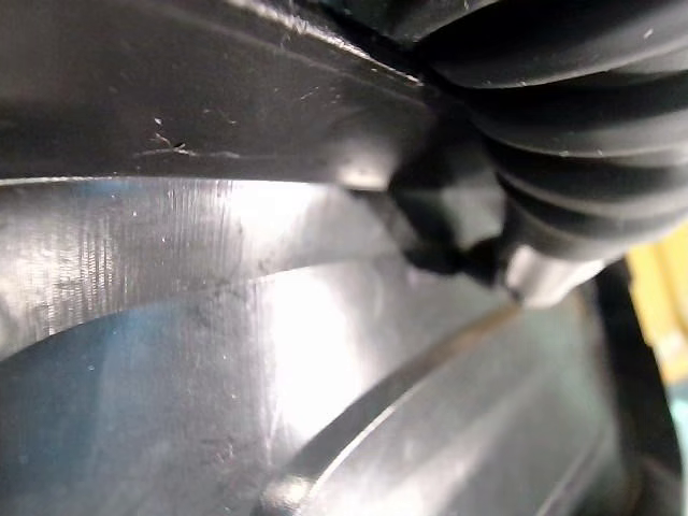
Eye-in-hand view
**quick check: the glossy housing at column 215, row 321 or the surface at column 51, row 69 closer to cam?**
the surface at column 51, row 69

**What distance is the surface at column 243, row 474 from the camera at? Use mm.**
73 mm

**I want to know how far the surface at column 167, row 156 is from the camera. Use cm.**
6.5 cm

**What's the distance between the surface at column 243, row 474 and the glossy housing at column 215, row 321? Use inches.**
1.4 in

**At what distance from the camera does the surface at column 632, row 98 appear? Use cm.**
5.5 cm

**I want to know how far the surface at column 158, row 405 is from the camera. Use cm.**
6.8 cm

